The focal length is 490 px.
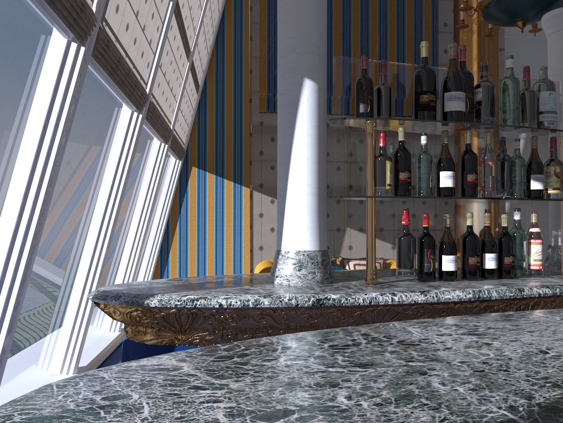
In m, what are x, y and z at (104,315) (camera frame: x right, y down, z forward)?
(-4.17, 2.20, 10.86)

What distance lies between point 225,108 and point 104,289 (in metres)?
5.76

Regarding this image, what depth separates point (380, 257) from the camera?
5.93ft

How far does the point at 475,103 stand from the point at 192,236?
5.57m

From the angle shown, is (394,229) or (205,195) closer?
(394,229)

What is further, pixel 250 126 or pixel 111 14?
pixel 250 126

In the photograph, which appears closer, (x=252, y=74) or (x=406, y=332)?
(x=406, y=332)

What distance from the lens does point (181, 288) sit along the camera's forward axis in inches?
61.1

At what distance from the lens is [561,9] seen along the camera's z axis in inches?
82.0

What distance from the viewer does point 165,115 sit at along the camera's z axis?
4.97 m

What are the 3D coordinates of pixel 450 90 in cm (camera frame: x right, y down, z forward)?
(56, -45, 173)

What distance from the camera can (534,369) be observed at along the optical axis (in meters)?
0.69

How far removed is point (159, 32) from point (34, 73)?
859 inches

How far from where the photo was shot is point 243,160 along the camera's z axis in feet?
23.0

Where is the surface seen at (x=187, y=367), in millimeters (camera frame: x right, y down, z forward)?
(-151, 217, 702)

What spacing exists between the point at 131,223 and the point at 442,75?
31.4ft

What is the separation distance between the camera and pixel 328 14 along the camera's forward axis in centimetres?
707

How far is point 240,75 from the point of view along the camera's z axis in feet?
23.1

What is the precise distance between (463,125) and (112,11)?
2076 millimetres

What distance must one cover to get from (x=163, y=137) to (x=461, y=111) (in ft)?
12.8

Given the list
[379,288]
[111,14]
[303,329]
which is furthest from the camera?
[111,14]

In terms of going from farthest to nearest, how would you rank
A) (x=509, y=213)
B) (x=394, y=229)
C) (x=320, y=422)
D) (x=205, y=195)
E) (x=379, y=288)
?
(x=205, y=195) > (x=509, y=213) > (x=394, y=229) > (x=379, y=288) > (x=320, y=422)

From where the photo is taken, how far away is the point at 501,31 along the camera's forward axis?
25.0ft
